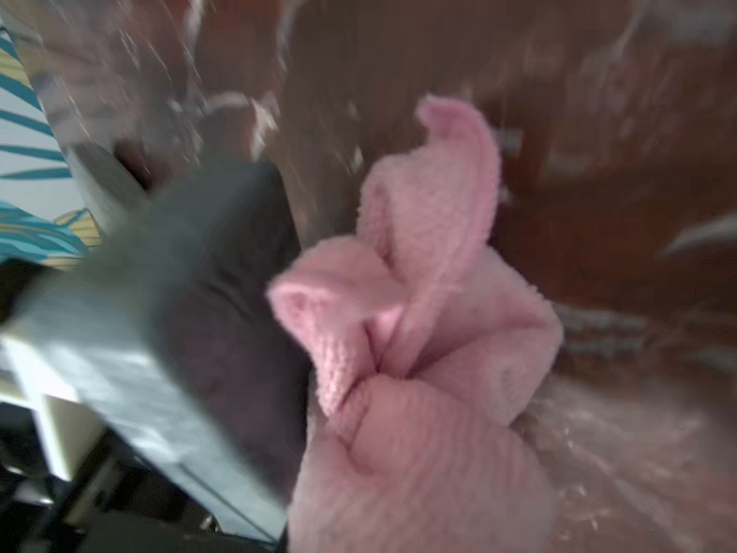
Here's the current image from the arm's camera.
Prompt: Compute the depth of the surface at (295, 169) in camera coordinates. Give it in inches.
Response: 5.3 in

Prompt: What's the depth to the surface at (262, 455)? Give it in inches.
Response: 3.2 in

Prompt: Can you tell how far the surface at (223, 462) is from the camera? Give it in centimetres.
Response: 7.7 cm

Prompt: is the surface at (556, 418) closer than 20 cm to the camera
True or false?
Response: True

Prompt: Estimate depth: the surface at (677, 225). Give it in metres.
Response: 0.068 m

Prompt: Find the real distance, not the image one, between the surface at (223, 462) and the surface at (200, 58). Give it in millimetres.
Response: 169 mm

